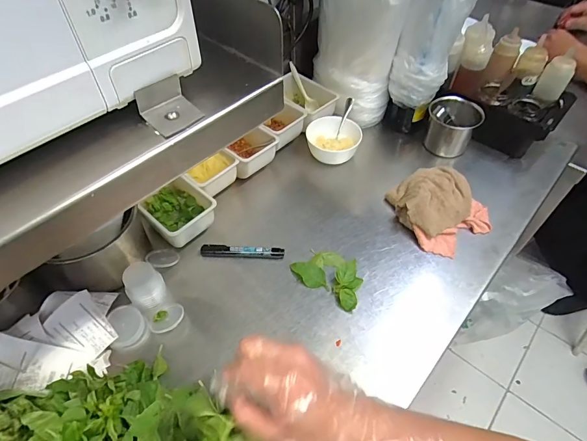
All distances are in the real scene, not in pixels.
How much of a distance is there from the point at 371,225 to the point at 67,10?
1.743 feet

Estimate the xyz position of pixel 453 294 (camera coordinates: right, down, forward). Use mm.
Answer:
(243, 112, 566)

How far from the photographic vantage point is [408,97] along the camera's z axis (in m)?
0.738

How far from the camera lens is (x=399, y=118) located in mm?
808

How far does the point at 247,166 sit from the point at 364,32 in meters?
0.316

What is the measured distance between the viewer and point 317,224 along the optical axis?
64.1cm

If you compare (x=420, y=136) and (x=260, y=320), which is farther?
(x=420, y=136)

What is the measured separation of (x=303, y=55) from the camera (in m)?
0.801

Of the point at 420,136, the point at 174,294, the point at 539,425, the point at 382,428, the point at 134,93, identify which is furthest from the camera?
the point at 539,425

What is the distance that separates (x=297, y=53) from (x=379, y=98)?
0.666 ft

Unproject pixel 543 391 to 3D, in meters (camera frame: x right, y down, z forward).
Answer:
(0.841, 0.575, 1.255)

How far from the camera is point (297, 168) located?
30.66 inches

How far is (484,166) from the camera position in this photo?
0.752 meters

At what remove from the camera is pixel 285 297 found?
0.559 meters

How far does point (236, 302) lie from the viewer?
557mm

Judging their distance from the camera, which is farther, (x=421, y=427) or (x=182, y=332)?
(x=182, y=332)

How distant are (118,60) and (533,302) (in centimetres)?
85.6

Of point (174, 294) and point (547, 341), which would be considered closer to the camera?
point (174, 294)

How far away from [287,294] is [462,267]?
0.281 meters

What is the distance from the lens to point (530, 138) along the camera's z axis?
0.737m

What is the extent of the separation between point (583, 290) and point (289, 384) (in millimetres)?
1515

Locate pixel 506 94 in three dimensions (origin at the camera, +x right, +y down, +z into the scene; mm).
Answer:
(438, -258, 766)

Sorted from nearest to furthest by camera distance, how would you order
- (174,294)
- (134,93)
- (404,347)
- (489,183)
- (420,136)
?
(134,93), (404,347), (174,294), (489,183), (420,136)
